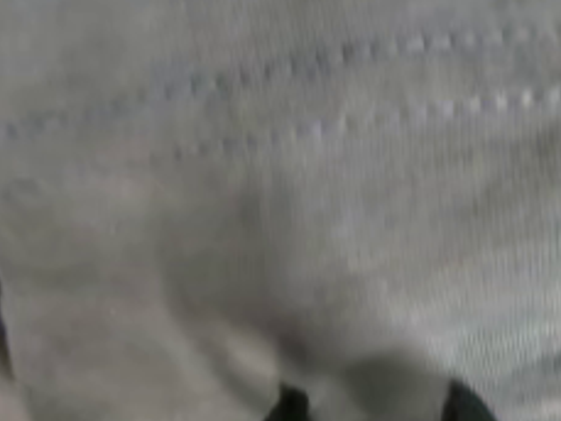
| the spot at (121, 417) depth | 0.107 m |
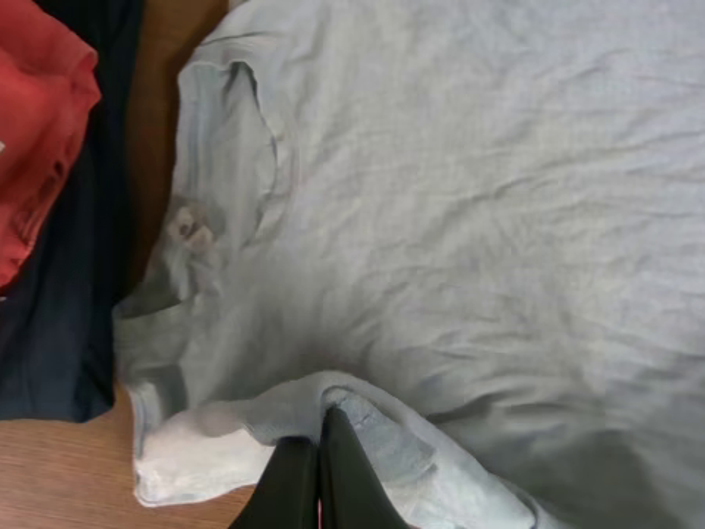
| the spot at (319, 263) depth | 0.288 m |
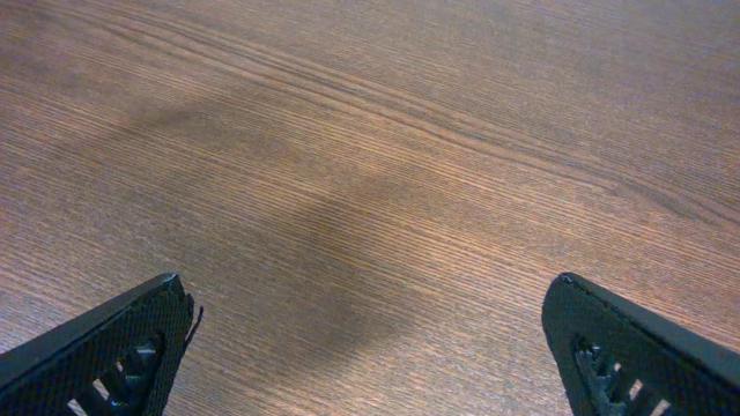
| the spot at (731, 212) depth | 0.243 m |
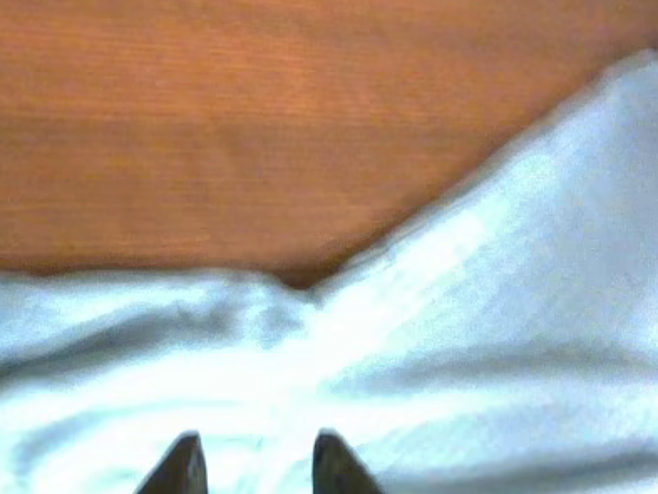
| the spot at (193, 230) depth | 0.208 m |
